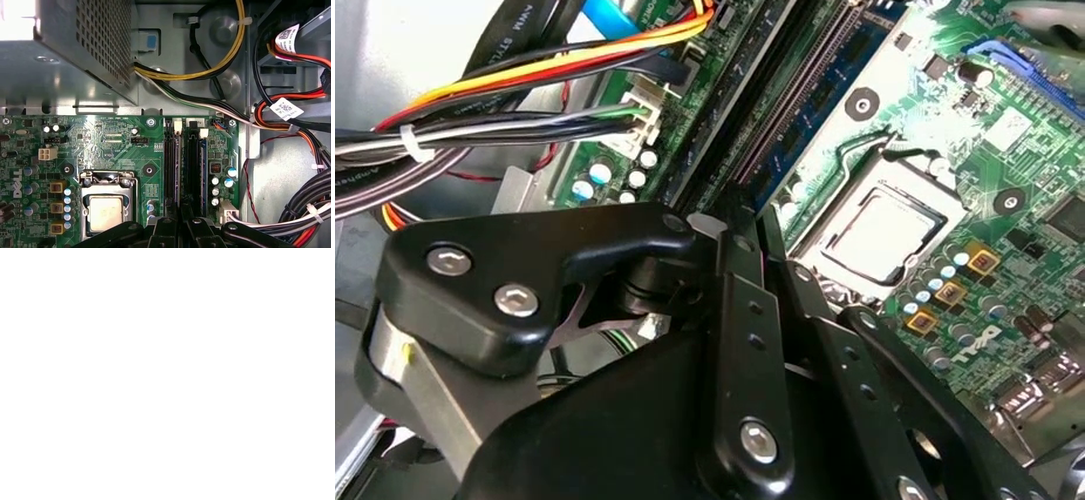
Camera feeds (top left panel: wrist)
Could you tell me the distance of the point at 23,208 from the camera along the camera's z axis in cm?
18.5

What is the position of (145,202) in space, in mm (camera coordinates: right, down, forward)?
(-18, 68, 184)

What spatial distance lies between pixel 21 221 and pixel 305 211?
23.2 cm

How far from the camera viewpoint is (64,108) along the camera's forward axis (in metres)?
0.19

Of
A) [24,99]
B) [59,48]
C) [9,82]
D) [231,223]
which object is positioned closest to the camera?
[59,48]

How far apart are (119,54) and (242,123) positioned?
0.13 meters

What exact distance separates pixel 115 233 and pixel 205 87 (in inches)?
5.66

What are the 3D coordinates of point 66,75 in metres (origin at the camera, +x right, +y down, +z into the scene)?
(-0.036, -0.019, 0.075)

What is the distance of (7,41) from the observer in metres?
0.04

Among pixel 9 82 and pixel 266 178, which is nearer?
pixel 9 82

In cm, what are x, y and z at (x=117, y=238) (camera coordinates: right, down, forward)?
(-2.3, 5.3, 9.7)

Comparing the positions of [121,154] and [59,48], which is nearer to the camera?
[59,48]

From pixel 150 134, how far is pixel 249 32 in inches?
5.19

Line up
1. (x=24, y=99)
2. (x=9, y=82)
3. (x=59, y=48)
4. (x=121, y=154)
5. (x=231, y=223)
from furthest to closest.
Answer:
1. (x=121, y=154)
2. (x=24, y=99)
3. (x=231, y=223)
4. (x=9, y=82)
5. (x=59, y=48)

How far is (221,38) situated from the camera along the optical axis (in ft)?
0.64

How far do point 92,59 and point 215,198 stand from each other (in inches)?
5.78

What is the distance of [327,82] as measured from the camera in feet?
0.37

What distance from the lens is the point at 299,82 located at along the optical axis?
0.19 metres

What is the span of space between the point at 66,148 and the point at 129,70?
9.4cm

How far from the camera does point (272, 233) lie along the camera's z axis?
136mm

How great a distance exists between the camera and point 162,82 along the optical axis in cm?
17.5

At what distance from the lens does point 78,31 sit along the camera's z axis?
6.4 cm
